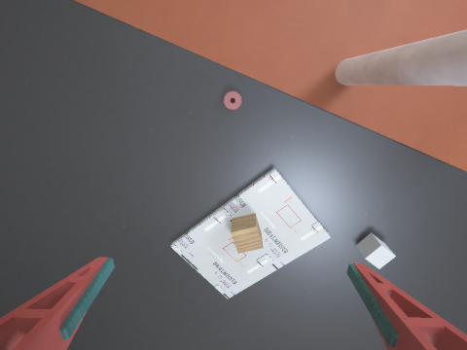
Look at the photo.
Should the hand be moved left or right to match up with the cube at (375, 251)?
Easy: right.

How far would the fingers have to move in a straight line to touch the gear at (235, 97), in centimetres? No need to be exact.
The gap is 24 cm.

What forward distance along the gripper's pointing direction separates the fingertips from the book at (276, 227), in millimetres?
231 mm in the pointing direction.

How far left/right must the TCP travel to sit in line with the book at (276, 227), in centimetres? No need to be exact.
About 7 cm to the right.

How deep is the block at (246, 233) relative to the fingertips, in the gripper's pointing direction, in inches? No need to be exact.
About 8 in, forward only.

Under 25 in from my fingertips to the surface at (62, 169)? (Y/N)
Y

